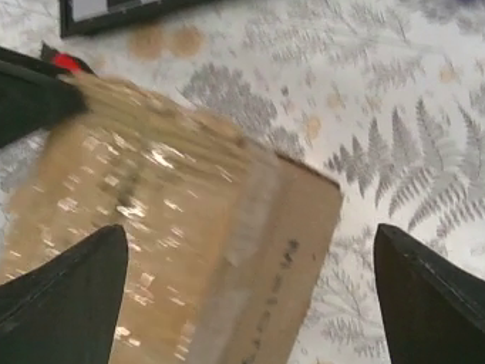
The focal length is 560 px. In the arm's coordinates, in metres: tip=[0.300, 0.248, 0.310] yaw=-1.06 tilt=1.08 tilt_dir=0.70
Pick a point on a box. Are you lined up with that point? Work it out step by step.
Box: at (231, 222)
Going straight down, the gripper lands at: (379, 255)
Gap right in the image: about -0.034 m
Gap up in the image: about 0.010 m
Image right, in the arm's axes = (cos(yaw), sin(yaw)) = (cos(-1.06), sin(-1.06)) = (0.489, -0.872)
Image up, in the arm's axes = (-sin(yaw), cos(yaw)) = (0.872, 0.489)
Move = gap right * image right + gap up * image up = -0.034 * (0.489, -0.872) + 0.010 * (0.872, 0.489) = (-0.008, 0.035) m
Goal = tip + move = (0.300, 0.248) + (-0.008, 0.035) = (0.292, 0.283) m
Length of the move = sqrt((-0.008)^2 + 0.035^2) = 0.036 m
Lined up (within 0.02 m)? 0.036 >= 0.02, so no
